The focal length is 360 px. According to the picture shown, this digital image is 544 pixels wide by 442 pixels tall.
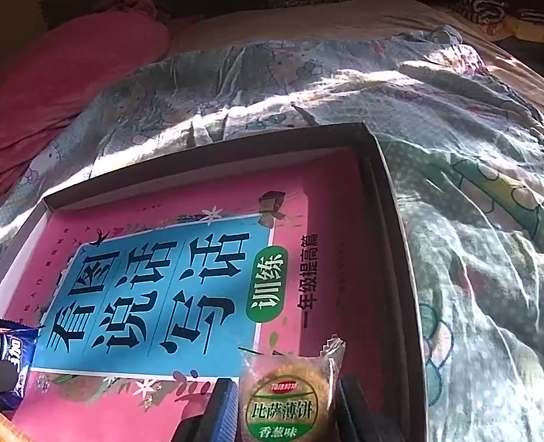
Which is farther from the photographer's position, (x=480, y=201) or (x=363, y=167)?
(x=363, y=167)

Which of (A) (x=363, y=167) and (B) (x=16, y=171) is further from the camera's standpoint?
(B) (x=16, y=171)

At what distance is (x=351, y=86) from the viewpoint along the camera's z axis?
401 mm

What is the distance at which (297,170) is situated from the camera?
0.826 ft

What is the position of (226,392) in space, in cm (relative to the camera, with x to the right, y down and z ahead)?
(-1.5, 5.2, 10.0)

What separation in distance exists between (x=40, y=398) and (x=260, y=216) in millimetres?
179

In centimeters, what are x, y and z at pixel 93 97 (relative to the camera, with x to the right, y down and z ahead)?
(-39.8, -30.0, 70.2)

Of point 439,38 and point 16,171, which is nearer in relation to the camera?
point 439,38

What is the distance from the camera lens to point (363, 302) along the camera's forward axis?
6.22 inches

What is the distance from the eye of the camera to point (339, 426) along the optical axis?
9.1 cm

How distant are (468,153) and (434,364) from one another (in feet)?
0.62

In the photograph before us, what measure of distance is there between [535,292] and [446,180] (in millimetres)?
95

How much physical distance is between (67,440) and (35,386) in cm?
5.3

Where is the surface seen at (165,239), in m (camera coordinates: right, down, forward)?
(-0.072, 0.011, 0.232)

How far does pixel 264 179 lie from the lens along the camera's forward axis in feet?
0.84

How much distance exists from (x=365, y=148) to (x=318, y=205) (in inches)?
2.08

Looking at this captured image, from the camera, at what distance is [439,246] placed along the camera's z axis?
6.71 inches

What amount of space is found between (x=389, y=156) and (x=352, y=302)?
0.13m

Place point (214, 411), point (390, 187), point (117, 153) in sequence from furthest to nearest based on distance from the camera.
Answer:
point (117, 153)
point (390, 187)
point (214, 411)

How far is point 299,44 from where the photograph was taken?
0.50m

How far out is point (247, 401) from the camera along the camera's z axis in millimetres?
110

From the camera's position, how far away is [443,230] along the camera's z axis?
181mm

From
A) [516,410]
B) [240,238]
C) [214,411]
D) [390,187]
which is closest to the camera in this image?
[214,411]
